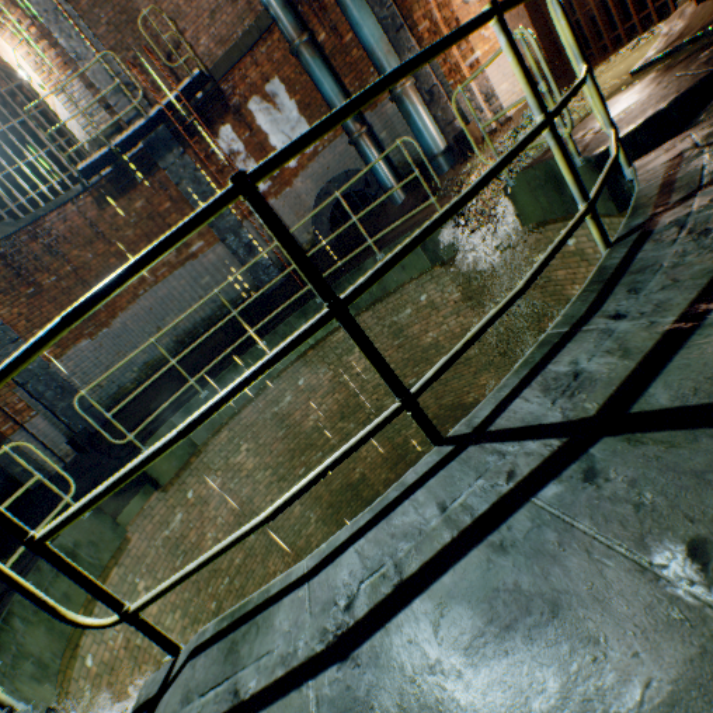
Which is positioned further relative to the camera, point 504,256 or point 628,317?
point 504,256

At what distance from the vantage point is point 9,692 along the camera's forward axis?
10.4 ft

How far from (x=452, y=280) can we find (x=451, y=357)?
6.78 m

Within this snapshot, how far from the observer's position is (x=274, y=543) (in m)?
8.71

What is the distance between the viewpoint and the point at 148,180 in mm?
11111

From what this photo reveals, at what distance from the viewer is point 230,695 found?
54.2 inches

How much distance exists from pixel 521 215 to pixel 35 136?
1917 centimetres

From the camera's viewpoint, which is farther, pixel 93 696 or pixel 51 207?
pixel 51 207

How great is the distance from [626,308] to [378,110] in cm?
996

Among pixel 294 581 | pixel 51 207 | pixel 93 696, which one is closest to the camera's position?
pixel 294 581

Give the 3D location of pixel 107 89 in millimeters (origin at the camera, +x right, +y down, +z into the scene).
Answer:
(-5432, -5791, 10496)

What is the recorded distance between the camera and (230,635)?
1.64 metres

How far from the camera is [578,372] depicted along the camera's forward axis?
5.33 feet

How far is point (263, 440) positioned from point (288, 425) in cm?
61

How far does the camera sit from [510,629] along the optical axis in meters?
0.99

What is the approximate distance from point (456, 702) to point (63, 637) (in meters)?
5.27

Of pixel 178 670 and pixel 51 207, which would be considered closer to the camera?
pixel 178 670

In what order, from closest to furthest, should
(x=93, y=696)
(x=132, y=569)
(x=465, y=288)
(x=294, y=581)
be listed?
(x=294, y=581)
(x=93, y=696)
(x=132, y=569)
(x=465, y=288)

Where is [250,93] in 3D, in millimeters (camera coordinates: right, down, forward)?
(-2379, -5898, 10753)

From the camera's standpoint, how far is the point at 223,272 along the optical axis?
11.8m

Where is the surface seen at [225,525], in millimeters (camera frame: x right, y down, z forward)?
(-2402, 3125, 8088)

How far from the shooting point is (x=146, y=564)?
6.65 m

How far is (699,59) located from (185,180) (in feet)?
32.5
